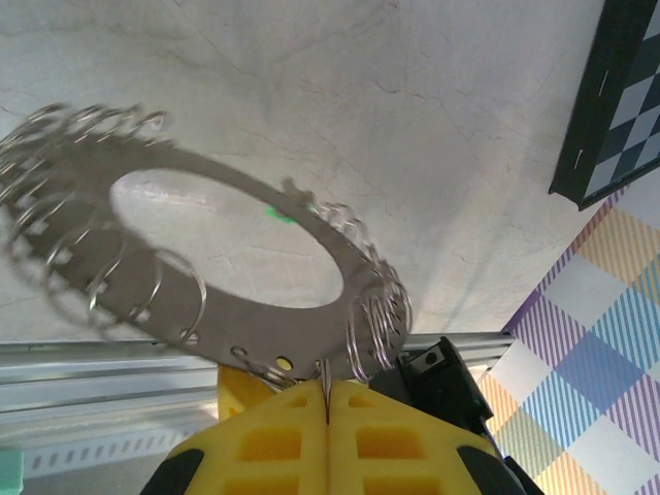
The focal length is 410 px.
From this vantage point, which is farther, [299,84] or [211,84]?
[299,84]

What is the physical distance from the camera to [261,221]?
0.29 m

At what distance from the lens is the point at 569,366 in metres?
0.64

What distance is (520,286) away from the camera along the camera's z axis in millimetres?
588

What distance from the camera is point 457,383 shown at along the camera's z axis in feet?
0.56

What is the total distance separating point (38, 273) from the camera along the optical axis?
23.7 cm

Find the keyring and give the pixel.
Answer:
[258,332]

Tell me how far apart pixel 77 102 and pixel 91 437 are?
0.28 meters

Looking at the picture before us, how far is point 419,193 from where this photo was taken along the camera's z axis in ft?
1.19

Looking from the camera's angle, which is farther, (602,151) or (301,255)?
(602,151)

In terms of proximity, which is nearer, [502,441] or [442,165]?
[442,165]

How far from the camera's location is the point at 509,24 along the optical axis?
0.30m

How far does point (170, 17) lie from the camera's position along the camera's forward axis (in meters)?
0.20

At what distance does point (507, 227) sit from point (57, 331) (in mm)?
451

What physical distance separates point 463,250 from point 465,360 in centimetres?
28.0

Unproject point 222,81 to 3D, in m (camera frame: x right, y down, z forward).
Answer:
(-0.057, -0.093, 0.225)

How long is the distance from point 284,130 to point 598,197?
0.38m

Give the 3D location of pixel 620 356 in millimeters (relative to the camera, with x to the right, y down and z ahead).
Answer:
(437, 159, 592)
